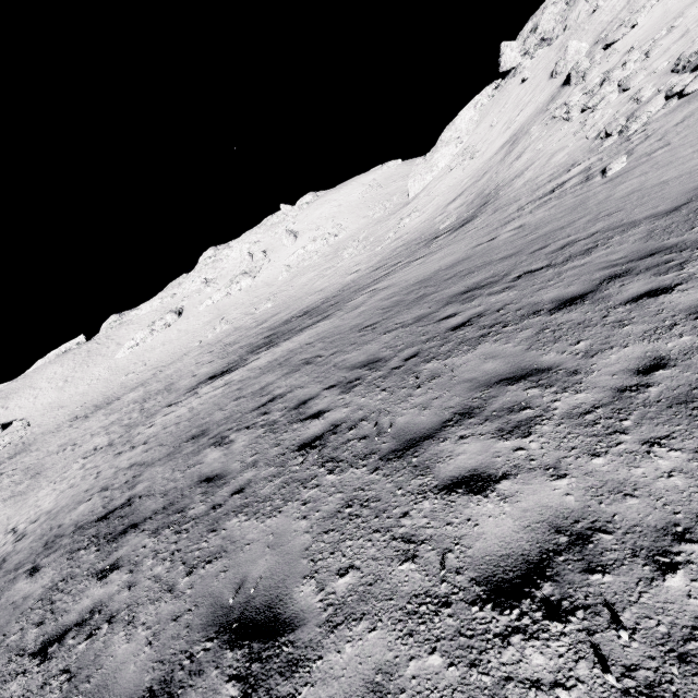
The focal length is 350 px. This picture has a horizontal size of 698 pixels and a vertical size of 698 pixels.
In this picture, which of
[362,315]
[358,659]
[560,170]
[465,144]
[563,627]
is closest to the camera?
[563,627]

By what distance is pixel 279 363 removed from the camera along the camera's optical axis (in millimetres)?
14422

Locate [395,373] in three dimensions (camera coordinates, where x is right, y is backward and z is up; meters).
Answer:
(0.93, -7.00, -0.49)

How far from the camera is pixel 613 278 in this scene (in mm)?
6129

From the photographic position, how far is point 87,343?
70.4 meters

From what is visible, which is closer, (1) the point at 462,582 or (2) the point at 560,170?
(1) the point at 462,582

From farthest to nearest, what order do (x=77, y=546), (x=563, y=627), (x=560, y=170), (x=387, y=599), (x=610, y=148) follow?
(x=560, y=170), (x=610, y=148), (x=77, y=546), (x=387, y=599), (x=563, y=627)

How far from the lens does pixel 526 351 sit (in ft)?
17.2

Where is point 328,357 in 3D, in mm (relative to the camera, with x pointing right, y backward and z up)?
(-631, -10914, -256)

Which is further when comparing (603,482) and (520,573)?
(603,482)

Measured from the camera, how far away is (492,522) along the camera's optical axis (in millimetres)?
2930

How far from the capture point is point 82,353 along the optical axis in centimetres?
6438

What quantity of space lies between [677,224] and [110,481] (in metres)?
16.7

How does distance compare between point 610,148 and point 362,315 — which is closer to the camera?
point 362,315

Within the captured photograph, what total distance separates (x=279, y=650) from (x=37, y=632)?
15.4 feet

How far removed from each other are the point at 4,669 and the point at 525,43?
5949cm

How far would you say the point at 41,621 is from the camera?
5164 mm

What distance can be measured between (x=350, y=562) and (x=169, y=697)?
1.78 metres

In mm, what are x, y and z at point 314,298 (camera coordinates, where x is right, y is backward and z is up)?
(-3565, -36219, 5263)

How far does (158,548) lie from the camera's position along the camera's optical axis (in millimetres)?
5320

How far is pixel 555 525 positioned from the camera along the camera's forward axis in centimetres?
266

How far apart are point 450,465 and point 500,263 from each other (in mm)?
9163

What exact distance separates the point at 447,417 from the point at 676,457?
232cm
